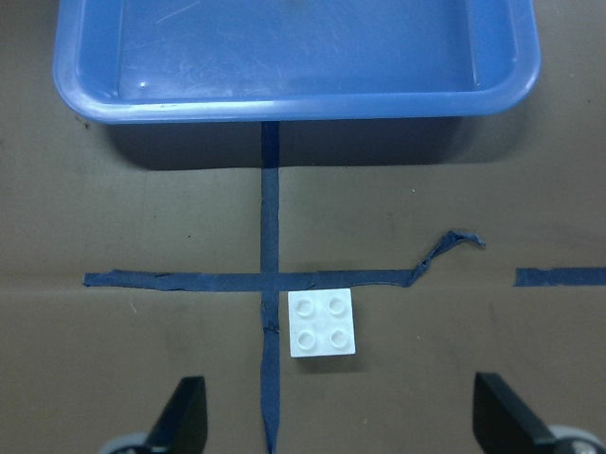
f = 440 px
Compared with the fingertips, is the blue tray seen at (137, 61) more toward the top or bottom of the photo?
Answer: Top.
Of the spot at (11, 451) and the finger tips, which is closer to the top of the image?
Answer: The finger tips.
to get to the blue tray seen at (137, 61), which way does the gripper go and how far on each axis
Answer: 11.6 centimetres left; 14.7 centimetres up; 12.8 centimetres forward.
